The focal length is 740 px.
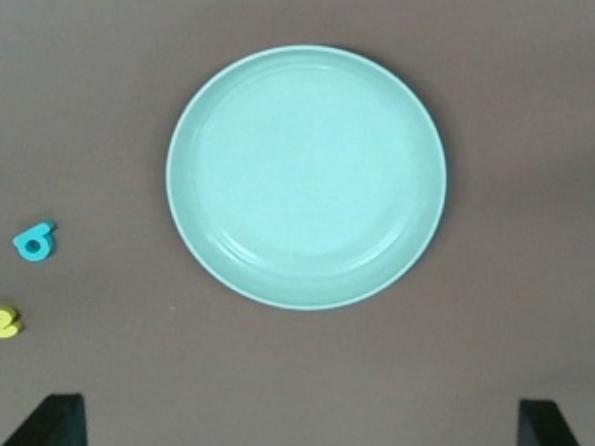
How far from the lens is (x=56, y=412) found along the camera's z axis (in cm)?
14.6

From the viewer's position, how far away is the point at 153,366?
2.040 ft

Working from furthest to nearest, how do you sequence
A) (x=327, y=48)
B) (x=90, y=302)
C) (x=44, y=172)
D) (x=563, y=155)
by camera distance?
(x=90, y=302) > (x=44, y=172) > (x=563, y=155) > (x=327, y=48)

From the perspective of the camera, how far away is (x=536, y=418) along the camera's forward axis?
13.8 centimetres

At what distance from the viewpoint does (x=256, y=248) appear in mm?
569

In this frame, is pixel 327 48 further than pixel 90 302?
No

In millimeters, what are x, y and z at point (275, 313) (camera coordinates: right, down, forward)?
(-16, 70, 595)

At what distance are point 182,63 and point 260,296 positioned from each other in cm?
18.1

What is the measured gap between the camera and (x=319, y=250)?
22.34 inches

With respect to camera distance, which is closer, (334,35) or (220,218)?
(334,35)

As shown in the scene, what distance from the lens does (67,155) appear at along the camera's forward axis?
0.557m

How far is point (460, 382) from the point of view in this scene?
23.92 inches

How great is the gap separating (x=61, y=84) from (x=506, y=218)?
0.341 meters

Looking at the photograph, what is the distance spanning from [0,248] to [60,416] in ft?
1.580

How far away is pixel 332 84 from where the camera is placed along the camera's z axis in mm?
518

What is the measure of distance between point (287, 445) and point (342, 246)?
0.620 ft

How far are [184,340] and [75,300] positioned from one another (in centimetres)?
9.0

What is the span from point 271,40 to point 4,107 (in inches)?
7.92

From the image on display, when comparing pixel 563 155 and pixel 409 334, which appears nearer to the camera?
pixel 563 155

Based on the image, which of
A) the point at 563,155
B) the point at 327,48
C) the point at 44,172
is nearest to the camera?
the point at 327,48

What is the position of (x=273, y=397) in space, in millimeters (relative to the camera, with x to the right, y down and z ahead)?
(-18, 141, 625)

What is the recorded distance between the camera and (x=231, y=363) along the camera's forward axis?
2.019ft

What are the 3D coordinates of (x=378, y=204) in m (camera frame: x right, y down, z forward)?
(0.061, -0.014, 0.550)
